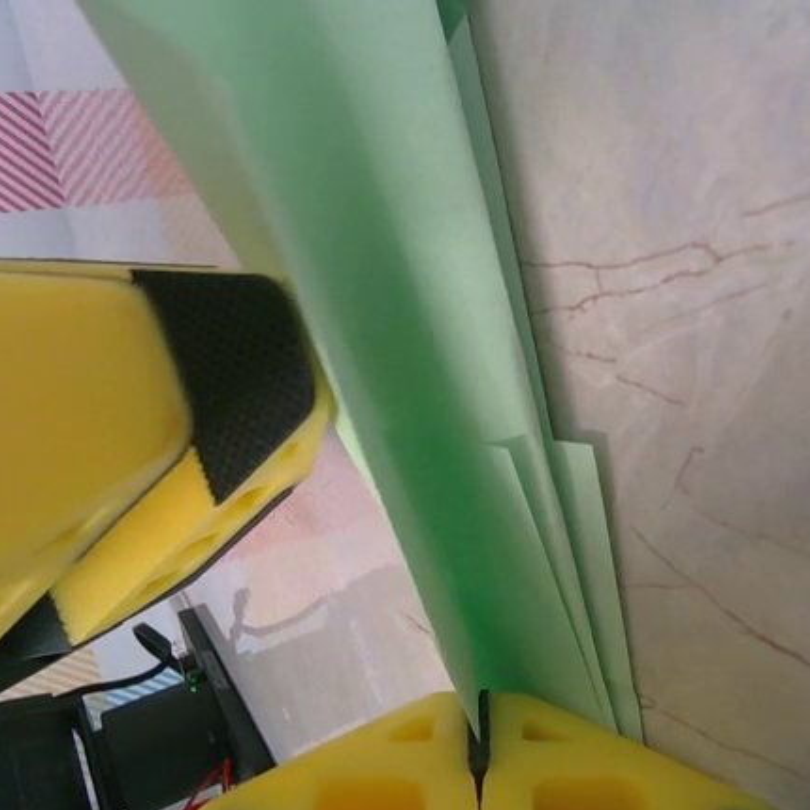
how much sideways and how much vertical for the gripper to target the green paper @ (309,113)
Answer in centimetres. Format: JSON Use signs: + is right and down.
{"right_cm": -1.8, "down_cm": -7.0}
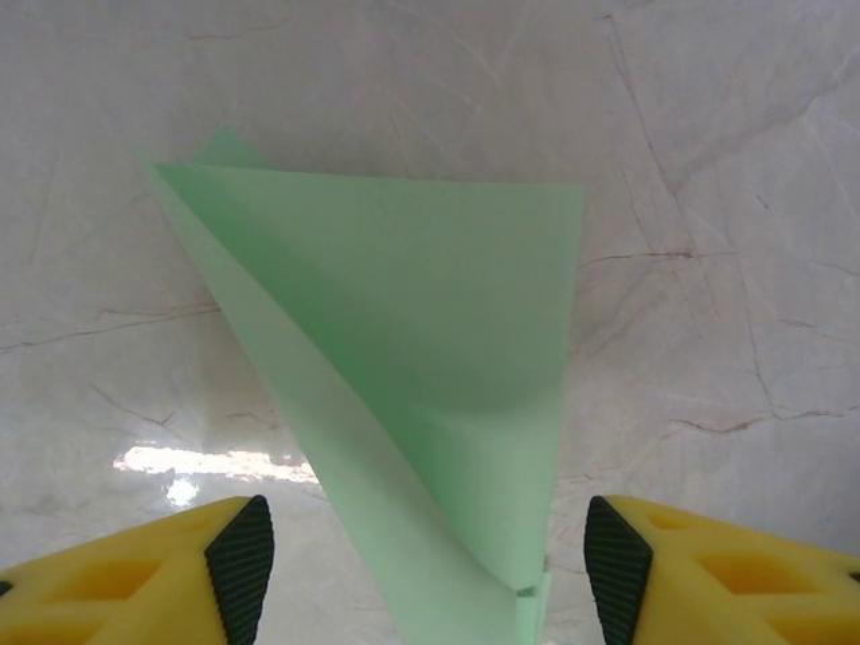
how much sideways and how much vertical for the gripper to target the mint-green paper @ (398,308)
Answer in centimetres. Format: JSON Positive means right and down.
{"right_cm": -0.6, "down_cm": -2.4}
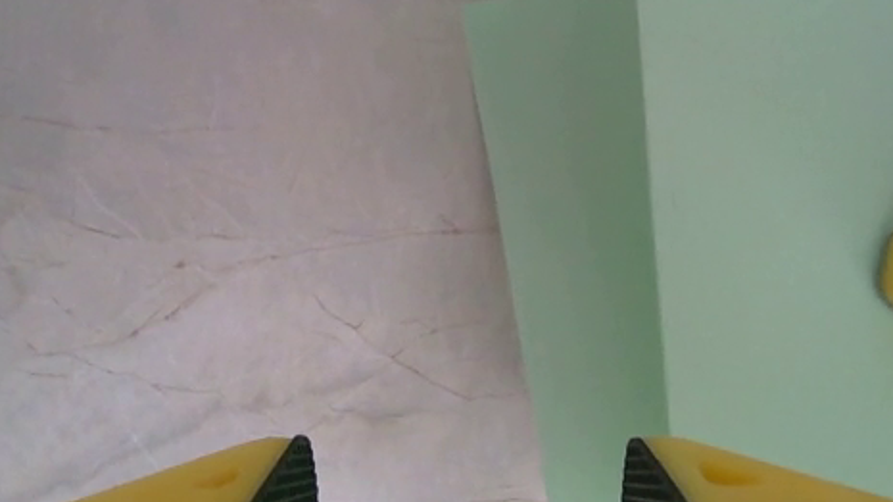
how much sideways and how much vertical for the gripper to target the green paper @ (555,52)
Answer in centimetres. Format: JSON Count right and down as positive.
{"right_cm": 2.9, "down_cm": -0.8}
